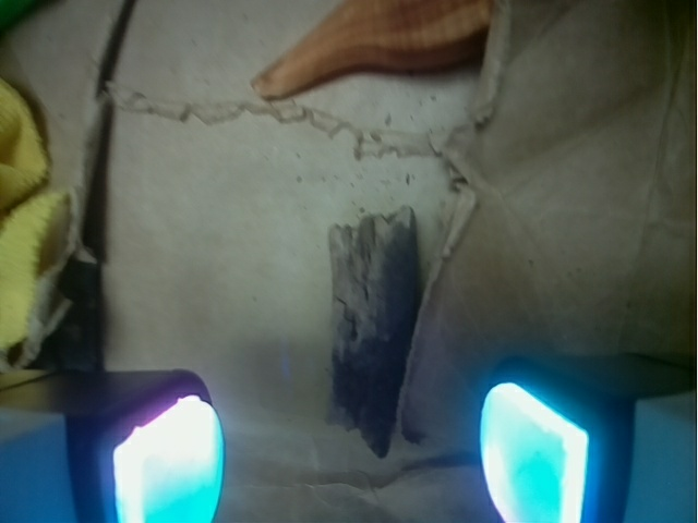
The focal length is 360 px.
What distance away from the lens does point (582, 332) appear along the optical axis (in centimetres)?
9.5

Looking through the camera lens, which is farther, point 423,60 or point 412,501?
point 412,501

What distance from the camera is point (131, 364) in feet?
0.394

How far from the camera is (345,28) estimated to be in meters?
0.082

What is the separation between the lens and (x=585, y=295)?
9.3 cm

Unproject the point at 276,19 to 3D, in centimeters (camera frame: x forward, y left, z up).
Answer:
(9.5, 1.5, 6.8)

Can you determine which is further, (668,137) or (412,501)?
(412,501)

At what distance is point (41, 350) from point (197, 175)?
0.238 feet

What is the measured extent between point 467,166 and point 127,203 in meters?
0.100

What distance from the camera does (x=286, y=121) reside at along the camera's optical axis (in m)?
0.100

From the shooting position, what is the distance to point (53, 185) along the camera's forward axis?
110 mm

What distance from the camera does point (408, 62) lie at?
86 mm

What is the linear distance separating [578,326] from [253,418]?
0.102 metres

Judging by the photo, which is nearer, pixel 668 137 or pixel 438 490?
pixel 668 137

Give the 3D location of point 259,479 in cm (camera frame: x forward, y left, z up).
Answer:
(11.9, 2.5, -7.2)

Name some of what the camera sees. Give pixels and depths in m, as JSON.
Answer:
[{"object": "wood chip", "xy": [374, 327], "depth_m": 0.100}, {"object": "orange-tan seashell", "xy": [370, 44], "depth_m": 0.083}, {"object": "yellow cloth", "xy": [22, 218], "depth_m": 0.093}]

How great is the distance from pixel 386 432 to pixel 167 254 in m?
0.086

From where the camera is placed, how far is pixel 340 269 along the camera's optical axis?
103mm
